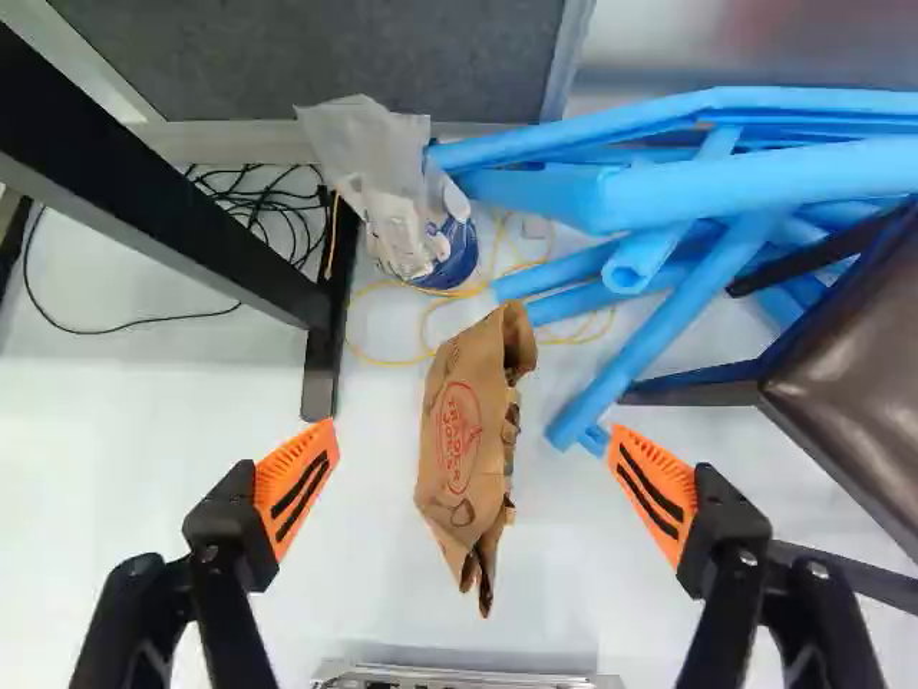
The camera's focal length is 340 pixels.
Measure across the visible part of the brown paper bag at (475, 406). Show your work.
Physical span ≈ 34.3 cm
Endpoints: (451, 569), (489, 315)
Span in the image = sqrt((489 - 451)^2 + (569 - 315)^2) = 257 px
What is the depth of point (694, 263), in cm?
69.9
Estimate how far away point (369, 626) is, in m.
0.690
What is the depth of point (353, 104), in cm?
47.0
